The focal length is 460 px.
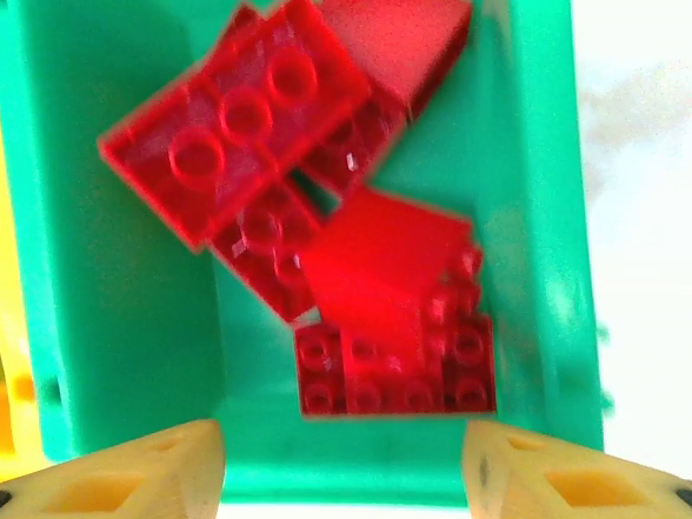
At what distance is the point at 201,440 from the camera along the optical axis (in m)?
0.08

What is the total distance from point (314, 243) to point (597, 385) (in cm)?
7.6

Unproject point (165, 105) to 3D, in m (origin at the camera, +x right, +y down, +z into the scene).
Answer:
(-0.044, -0.038, 0.113)

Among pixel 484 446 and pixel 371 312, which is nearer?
pixel 484 446

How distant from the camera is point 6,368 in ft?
0.35

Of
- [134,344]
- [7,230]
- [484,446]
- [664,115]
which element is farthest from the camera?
[664,115]

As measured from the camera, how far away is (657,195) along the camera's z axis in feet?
0.49

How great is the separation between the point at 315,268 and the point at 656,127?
11.8 cm

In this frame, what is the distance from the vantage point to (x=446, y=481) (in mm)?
126

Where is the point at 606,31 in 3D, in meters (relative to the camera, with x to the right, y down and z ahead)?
(0.084, -0.073, 0.150)

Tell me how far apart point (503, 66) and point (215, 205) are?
0.07 m

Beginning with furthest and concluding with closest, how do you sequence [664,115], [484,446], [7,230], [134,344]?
1. [664,115]
2. [134,344]
3. [7,230]
4. [484,446]

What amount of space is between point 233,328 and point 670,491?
0.14 meters

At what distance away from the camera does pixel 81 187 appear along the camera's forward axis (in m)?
0.11

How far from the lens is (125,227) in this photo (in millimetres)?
127

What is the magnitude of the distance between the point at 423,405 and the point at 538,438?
0.217 feet

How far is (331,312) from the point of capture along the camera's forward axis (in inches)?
5.68

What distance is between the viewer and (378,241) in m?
0.13

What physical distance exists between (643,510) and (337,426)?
10.0 centimetres

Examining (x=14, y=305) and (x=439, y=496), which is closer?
(x=14, y=305)

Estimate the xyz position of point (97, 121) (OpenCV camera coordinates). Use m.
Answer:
(-0.065, -0.036, 0.119)

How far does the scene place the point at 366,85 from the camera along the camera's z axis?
4.86 inches

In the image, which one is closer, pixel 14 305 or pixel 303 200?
pixel 14 305
